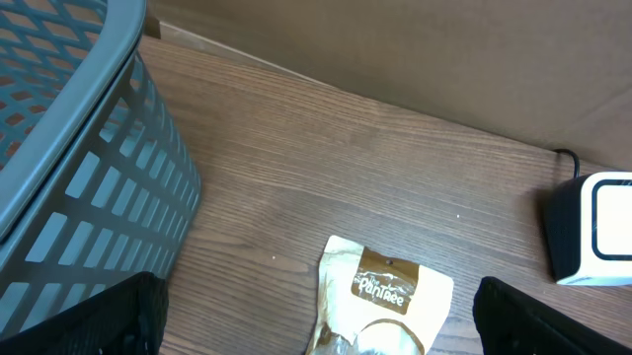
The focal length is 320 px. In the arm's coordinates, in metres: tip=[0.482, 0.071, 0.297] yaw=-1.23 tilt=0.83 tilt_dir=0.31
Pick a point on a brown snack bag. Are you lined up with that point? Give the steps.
Brown snack bag: at (385, 296)
Spot straight below the gripper: (307, 301)
Offset right in the image ~ 0.086 m
Offset up in the image ~ 0.006 m
Image right, in the arm's axes = (cos(yaw), sin(yaw)) = (cos(-1.23), sin(-1.23)) = (0.334, -0.942)
Image up, in the arm's axes = (-sin(yaw), cos(yaw)) = (0.942, 0.334)
Move = offset right * image right + offset up * image up = 0.086 * (0.334, -0.942) + 0.006 * (0.942, 0.334) = (0.034, -0.079) m
New position = tip + move = (0.482, 0.071) + (0.034, -0.079) = (0.516, -0.008) m
Length of the move = sqrt(0.034**2 + (-0.079)**2) = 0.086 m
Lined up (within 0.02 m)? 0.086 >= 0.02, so no
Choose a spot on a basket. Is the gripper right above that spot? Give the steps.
Basket: at (100, 177)
Spot straight below the gripper: (307, 301)
Offset right in the image ~ -0.124 m
Offset up in the image ~ 0.064 m
Image right, in the arm's axes = (cos(yaw), sin(yaw)) = (cos(-1.23), sin(-1.23)) = (0.334, -0.942)
Image up, in the arm's axes = (-sin(yaw), cos(yaw)) = (0.942, 0.334)
Move = offset right * image right + offset up * image up = -0.124 * (0.334, -0.942) + 0.064 * (0.942, 0.334) = (0.019, 0.138) m
New position = tip + move = (0.482, 0.071) + (0.019, 0.138) = (0.501, 0.209) m
Length of the move = sqrt(0.019**2 + 0.138**2) = 0.139 m
Lined up (within 0.02 m)? 0.139 >= 0.02, so no
